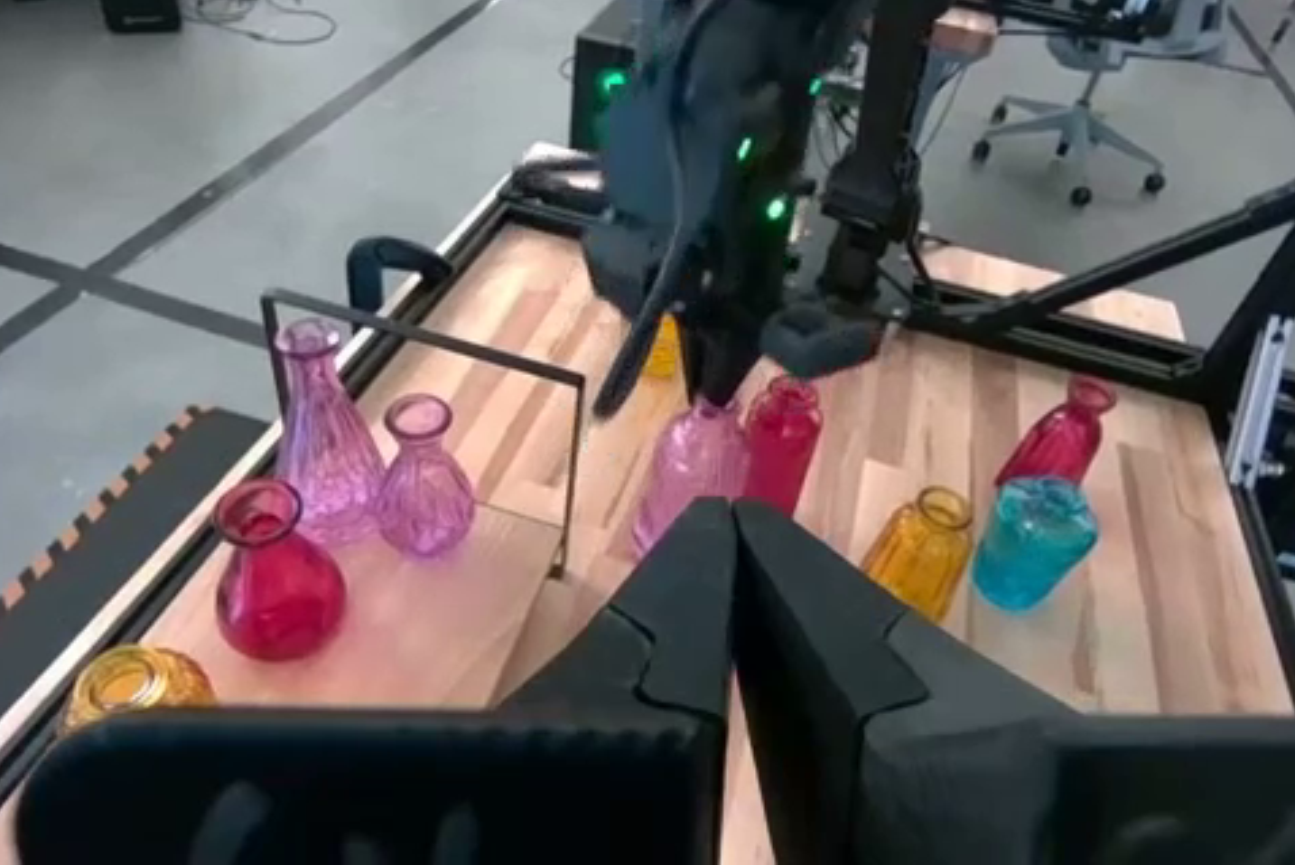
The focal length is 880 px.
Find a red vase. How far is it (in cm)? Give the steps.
Location: (283, 584)
Endpoints: (227, 571), (338, 568)
Apparent size = sqrt((338 - 227)^2 + (571 - 568)^2) = 111 px
Real size: about 5.8 cm
Distance = focal length * real size / apparent size = 880 * 5.8 / 111 = 46.0 cm
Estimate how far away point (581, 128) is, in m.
2.532
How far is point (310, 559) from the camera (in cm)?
47.9
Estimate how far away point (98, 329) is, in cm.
196.8
